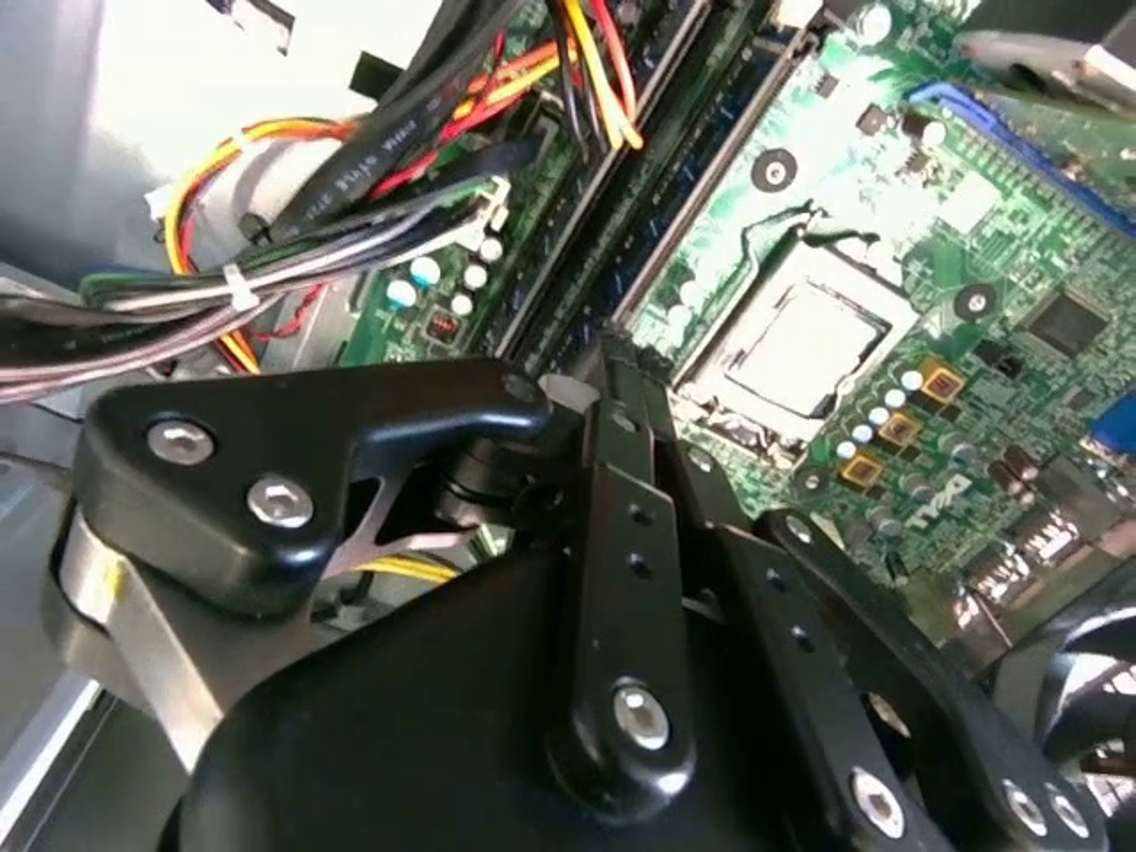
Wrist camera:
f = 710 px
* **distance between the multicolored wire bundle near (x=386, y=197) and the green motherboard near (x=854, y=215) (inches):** 5.0
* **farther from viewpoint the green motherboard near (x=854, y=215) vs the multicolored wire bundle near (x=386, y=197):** green motherboard
